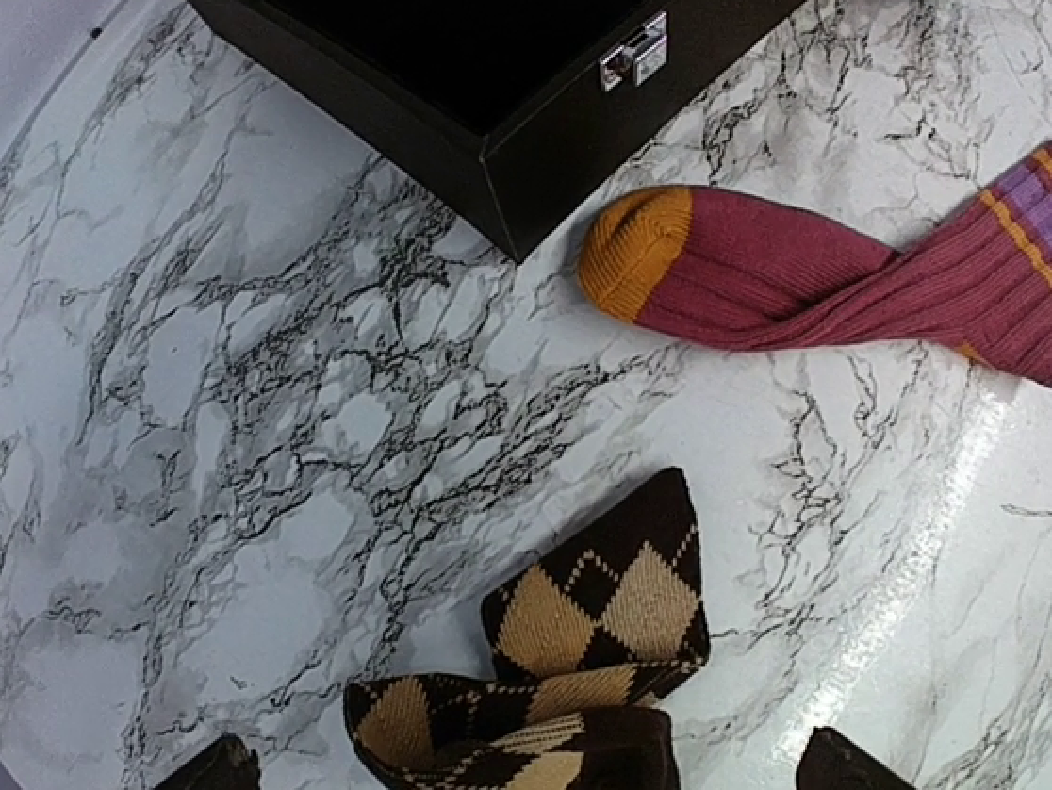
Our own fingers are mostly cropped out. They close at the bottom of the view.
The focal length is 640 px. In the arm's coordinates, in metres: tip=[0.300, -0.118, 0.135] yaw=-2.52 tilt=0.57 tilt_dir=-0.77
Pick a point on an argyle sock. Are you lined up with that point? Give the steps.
Argyle sock: at (557, 691)
Spot straight below the gripper: (569, 647)
Error right in the image ~ -0.004 m
Error up in the image ~ -0.013 m
Image right, in the arm's axes = (cos(yaw), sin(yaw)) = (cos(-2.52), sin(-2.52)) = (-0.813, -0.582)
Image up, in the arm's axes = (-sin(yaw), cos(yaw)) = (0.582, -0.813)
Move = error right * image right + error up * image up = -0.004 * (-0.813, -0.582) + (-0.013) * (0.582, -0.813) = (-0.004, 0.013) m
New position = tip + move = (0.300, -0.118) + (-0.004, 0.013) = (0.296, -0.105) m
Length of the move = sqrt((-0.004)**2 + 0.013**2) = 0.014 m
Lined up (within 0.02 m)? 0.014 < 0.02, so yes
